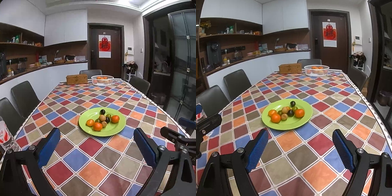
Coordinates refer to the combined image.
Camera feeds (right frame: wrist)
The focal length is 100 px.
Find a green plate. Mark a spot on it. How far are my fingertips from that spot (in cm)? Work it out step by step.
Where the fingertips would meet: pixel (301, 129), depth ≈ 12.9 cm
Green plate: pixel (273, 123), depth ≈ 36.5 cm
Forward = object depth − fingertip depth = 36.5 − 12.9 = 23.6 cm
Right of the fingertips ≈ -10.5 cm
Down from the fingertips ≈ 4.5 cm
Straight-line distance = √(forward² + right² + down²) = √(23.6² + (-10.5)² + 4.5²) = 26.2 cm
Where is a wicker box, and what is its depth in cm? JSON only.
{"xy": [290, 68], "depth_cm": 105.4}
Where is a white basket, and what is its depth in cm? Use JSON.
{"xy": [316, 72], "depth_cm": 88.2}
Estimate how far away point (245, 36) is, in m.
1.435
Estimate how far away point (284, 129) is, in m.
0.329
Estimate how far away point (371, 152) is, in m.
0.225
